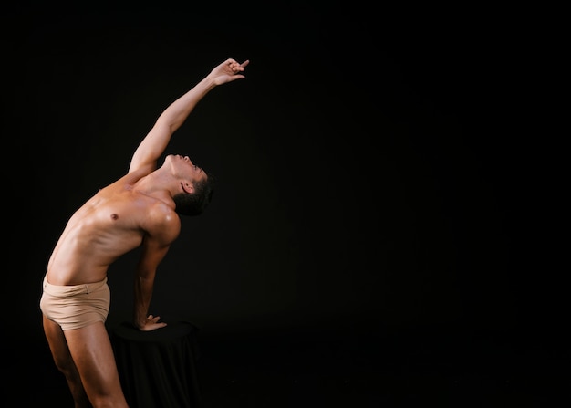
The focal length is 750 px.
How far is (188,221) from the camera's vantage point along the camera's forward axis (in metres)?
5.91

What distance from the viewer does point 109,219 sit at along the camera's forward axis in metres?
3.71

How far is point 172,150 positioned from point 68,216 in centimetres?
93

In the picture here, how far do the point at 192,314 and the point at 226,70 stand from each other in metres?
2.20

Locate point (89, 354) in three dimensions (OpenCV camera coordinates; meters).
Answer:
(-0.95, 0.73, 3.65)

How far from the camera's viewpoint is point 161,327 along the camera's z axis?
13.3ft

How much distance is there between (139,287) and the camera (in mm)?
3916

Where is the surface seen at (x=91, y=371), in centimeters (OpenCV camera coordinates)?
(-94, 81, 366)

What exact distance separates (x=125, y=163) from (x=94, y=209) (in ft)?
6.38

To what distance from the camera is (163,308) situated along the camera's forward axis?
5.81 metres

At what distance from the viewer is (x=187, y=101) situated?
14.0 ft

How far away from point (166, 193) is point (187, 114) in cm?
59

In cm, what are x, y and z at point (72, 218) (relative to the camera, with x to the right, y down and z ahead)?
(-108, 7, 384)

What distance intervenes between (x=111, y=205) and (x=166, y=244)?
0.33m

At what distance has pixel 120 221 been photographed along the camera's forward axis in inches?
147

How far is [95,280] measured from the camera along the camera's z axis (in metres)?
3.76

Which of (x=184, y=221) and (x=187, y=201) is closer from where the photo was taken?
(x=187, y=201)

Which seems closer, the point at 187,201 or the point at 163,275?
the point at 187,201

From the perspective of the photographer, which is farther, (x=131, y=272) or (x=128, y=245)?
(x=131, y=272)

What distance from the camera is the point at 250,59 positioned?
575 cm

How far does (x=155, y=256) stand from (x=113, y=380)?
638 mm
